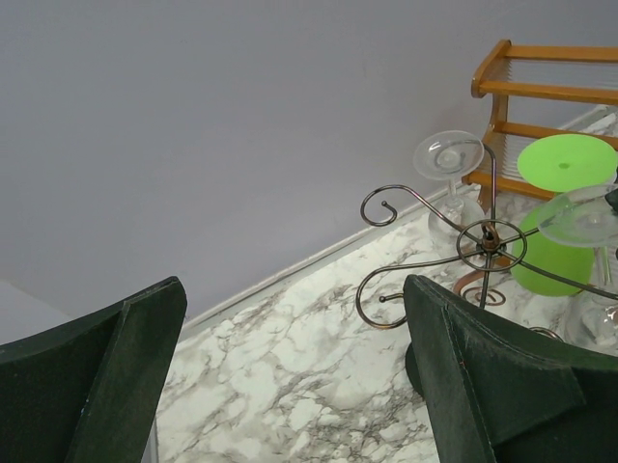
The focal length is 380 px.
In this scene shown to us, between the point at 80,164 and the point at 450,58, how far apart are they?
0.594 meters

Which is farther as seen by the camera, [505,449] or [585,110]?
[585,110]

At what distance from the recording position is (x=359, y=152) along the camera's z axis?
0.682m

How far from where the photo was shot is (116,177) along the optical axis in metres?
0.556

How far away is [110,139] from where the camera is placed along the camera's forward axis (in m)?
0.517

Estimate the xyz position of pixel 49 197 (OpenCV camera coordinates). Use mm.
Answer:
(-378, -57, 539)

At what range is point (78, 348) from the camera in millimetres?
81

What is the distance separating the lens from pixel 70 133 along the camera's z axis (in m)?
0.494

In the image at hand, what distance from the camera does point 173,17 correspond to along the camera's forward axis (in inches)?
17.81

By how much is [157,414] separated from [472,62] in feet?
2.766

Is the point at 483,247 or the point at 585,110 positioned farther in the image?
the point at 585,110

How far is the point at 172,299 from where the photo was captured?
13.5 centimetres

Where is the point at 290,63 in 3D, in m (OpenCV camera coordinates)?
(-0.032, -0.248, 0.538)

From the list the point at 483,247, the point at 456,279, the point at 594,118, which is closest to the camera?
the point at 483,247

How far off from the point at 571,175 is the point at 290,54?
0.386 metres

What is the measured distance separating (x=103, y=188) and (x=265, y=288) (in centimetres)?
36.9

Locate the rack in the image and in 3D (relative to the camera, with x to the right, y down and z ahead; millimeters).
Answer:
[488,241], at (150, 4, 323)

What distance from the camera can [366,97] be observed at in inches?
24.26
